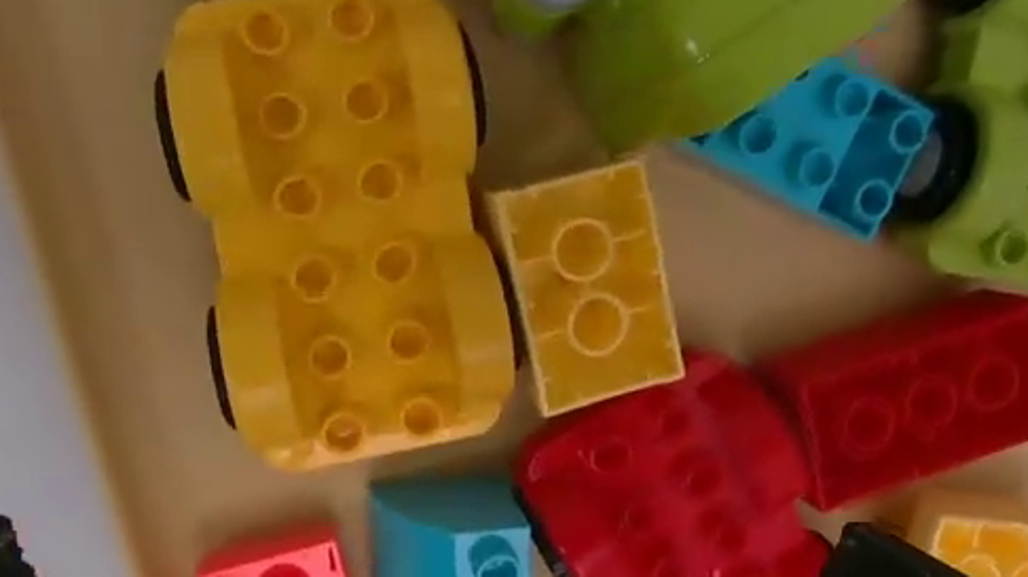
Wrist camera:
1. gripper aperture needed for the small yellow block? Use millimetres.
31
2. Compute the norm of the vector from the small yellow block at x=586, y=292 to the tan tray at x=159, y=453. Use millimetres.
101
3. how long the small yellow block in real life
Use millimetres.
47
